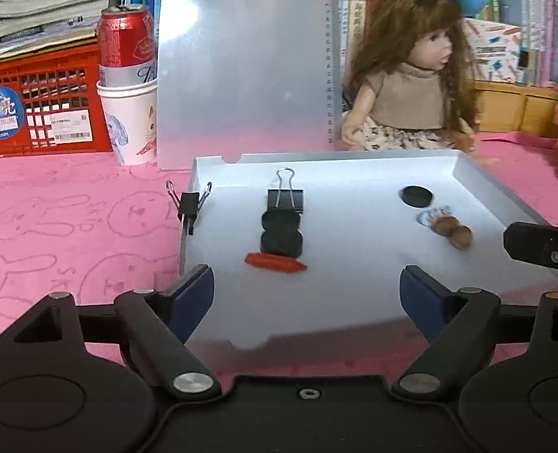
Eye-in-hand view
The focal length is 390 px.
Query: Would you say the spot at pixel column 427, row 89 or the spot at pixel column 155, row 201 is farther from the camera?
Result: The spot at pixel column 427, row 89.
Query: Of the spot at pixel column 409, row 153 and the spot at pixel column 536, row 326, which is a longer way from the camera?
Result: The spot at pixel column 409, row 153.
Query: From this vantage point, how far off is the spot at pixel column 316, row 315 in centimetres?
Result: 25.4 cm.
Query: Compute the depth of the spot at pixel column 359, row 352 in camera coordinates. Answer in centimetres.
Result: 21.8 cm.
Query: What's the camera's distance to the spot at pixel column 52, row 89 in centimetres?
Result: 42.5 cm.
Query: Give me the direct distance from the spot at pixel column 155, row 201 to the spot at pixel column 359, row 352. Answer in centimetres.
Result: 24.8 cm.
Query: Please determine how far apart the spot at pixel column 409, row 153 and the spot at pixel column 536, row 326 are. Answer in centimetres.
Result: 36.3 cm.
